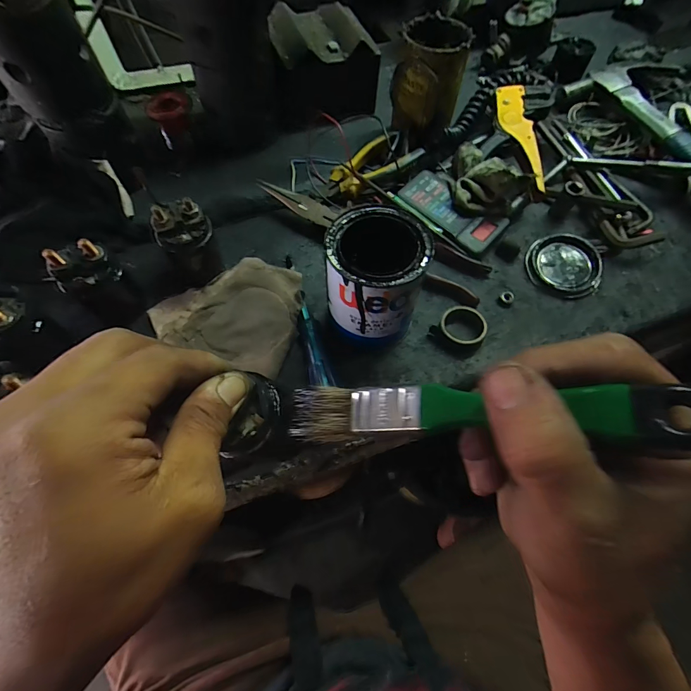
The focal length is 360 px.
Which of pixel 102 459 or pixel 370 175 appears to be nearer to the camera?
pixel 102 459

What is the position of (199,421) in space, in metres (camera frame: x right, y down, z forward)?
(-0.063, 0.033, 0.157)

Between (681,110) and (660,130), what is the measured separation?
0.066 meters

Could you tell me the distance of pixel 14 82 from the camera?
309 mm

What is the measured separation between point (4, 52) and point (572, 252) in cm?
54.7

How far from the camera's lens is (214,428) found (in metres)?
0.159

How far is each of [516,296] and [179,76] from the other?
52.5 cm

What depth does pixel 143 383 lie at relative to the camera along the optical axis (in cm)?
13.4

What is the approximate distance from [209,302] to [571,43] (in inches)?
25.80

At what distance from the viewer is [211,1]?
0.336 meters

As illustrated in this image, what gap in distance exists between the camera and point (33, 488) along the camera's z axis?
0.105 meters

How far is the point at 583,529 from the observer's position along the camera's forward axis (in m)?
0.119

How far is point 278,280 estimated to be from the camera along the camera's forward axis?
1.149 feet

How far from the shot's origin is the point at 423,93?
1.335 ft

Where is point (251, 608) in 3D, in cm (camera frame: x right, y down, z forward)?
(-13.3, 37.3, 51.3)

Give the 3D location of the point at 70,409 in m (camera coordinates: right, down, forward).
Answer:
(-0.085, 0.020, 0.111)

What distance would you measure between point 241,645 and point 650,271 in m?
0.649

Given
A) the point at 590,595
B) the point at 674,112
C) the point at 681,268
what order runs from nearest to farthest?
the point at 590,595, the point at 681,268, the point at 674,112

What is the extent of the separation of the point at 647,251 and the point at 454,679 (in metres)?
0.502

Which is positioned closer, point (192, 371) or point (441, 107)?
point (192, 371)

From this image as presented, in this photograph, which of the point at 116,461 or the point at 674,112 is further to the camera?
the point at 674,112

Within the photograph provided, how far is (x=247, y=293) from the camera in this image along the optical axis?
0.350 m

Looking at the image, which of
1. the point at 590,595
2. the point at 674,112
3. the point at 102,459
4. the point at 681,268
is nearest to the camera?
the point at 102,459
